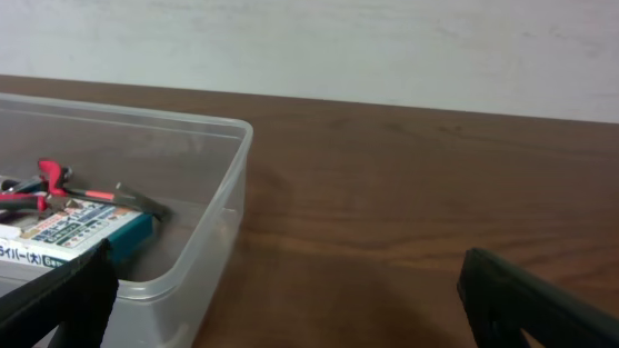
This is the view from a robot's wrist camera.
Question: distance from camera to the box at (43, 234)?
A. 585 mm B. 401 mm C. 853 mm D. 275 mm
Answer: D

Question: I want to know the distance between the gripper fingertips and the pliers at (53, 176).
A. 332 mm B. 609 mm
Answer: A

Question: left or right to line up w/ the box at (43, 234)?
A. left B. right
Answer: A

